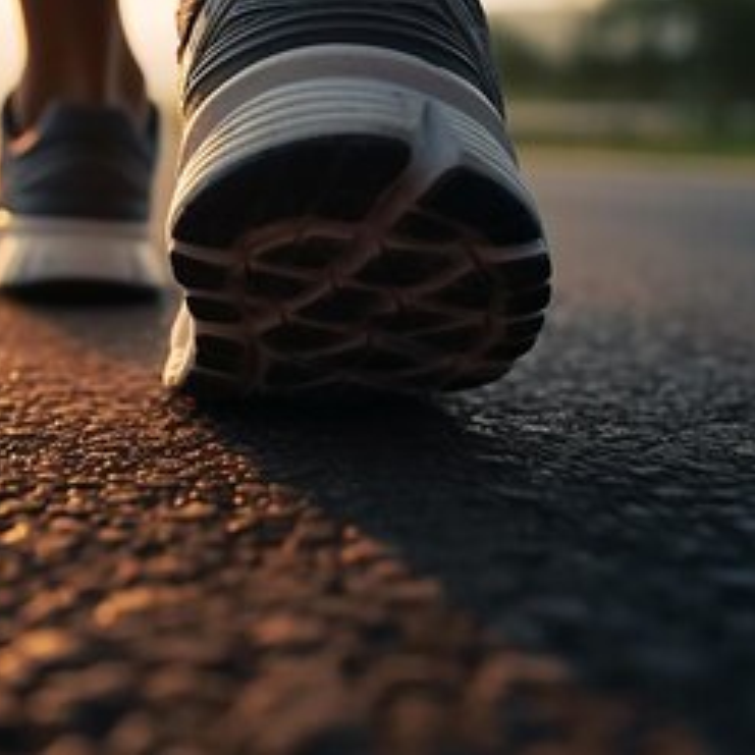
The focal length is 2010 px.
I want to know how far the shoe outsole near (356, 258) is from the running shoe near (343, 154). Answer in millimeters. No need to be exact. Digits only. -> 29
I want to know how far the point at (298, 25) is from the white midsole near (346, 111). Answer in millimeters. No need to be exact. Digits only. -> 50
I want to know how far the point at (230, 264) is from the point at (334, 362). Answer in millimeters. No need to be exact. Digits only. -> 49
How far does the white midsole near (346, 111) lie from the point of view of this shot? Answer in millimeters. No need to be exact. Digits only. -> 537
How far does the shoe outsole near (356, 258) lie from the point of view of this shot? Answer in millimeters. No need to be exact. Digits only. -> 538
The point at (334, 362) is how far from the camera? Answer in millimeters. No need to be exact. Digits only. -> 575
